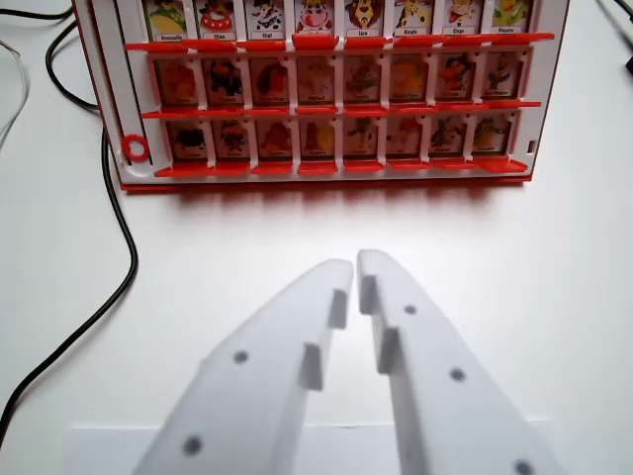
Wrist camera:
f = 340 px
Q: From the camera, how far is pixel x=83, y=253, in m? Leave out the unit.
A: 0.244
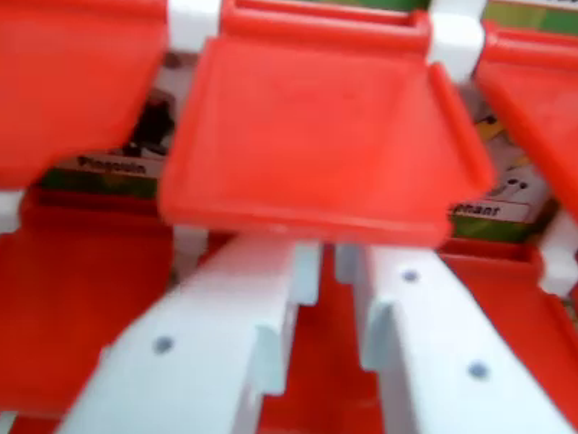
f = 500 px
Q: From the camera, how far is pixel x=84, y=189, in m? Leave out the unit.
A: 0.089
